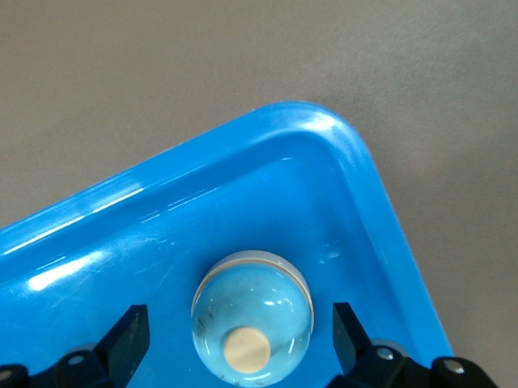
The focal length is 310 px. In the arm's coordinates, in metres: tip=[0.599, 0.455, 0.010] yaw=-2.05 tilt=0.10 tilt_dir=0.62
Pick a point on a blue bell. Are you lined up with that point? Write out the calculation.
Blue bell: at (252, 311)
Spot straight below the gripper: (240, 309)
Gap right in the image ≈ 0.010 m
Gap up in the image ≈ 0.010 m
Image right, in the arm's axes = (cos(yaw), sin(yaw)) = (cos(-2.05), sin(-2.05)) = (-0.461, -0.887)
Image up, in the arm's axes = (-sin(yaw), cos(yaw)) = (0.887, -0.461)
Move = gap right × image right + gap up × image up = 0.010 × (-0.461, -0.887) + 0.010 × (0.887, -0.461) = (0.004, -0.013) m
New position = tip + move = (0.599, 0.455) + (0.004, -0.013) = (0.603, 0.442) m
Distance to move = √(0.004² + (-0.013)²) = 0.014 m
Lined up (within 0.02 m)? 0.014 < 0.02, so yes
